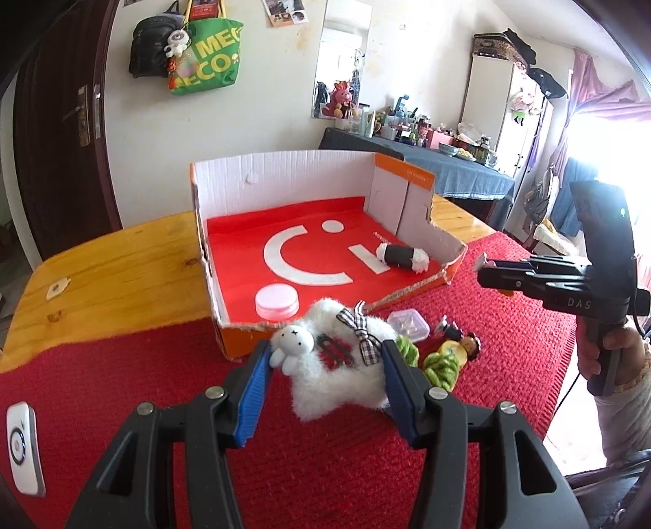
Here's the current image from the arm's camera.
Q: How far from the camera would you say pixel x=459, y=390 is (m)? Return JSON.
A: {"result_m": 0.158}
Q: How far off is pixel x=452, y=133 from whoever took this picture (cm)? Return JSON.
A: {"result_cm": 125.3}
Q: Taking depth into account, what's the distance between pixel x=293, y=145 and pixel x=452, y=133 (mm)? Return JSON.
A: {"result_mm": 1038}
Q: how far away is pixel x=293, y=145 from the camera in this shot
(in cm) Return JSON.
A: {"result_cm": 106.6}
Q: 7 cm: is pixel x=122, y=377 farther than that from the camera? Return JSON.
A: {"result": true}
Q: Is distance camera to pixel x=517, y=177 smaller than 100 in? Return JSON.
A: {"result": true}
